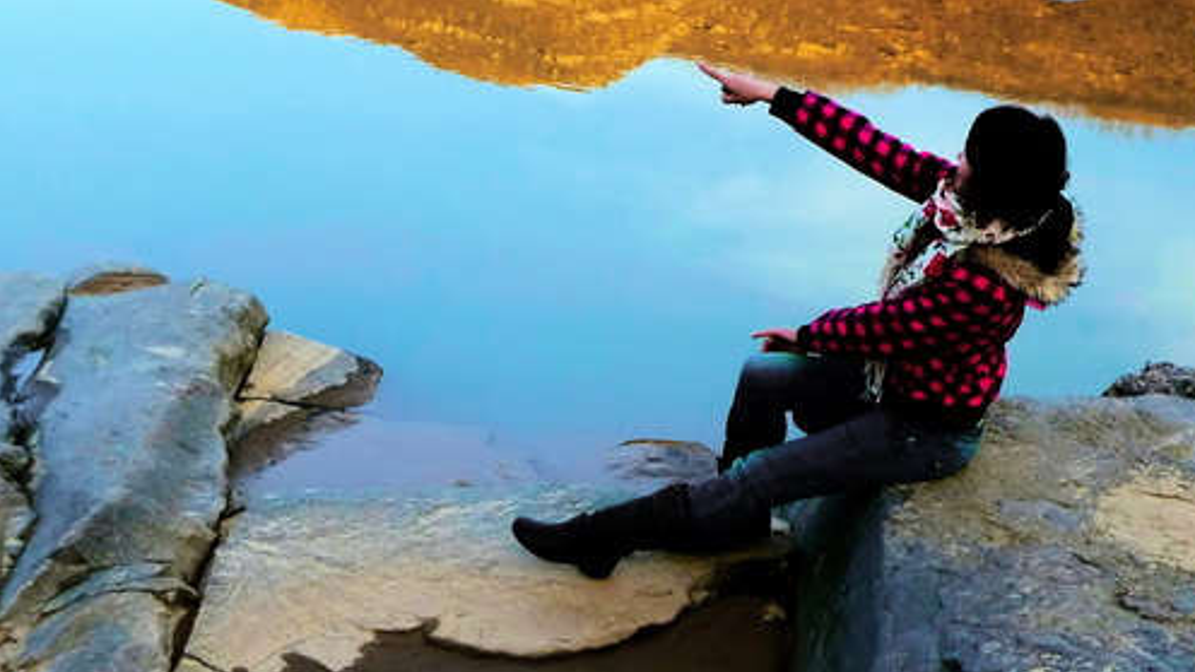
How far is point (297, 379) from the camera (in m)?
4.164
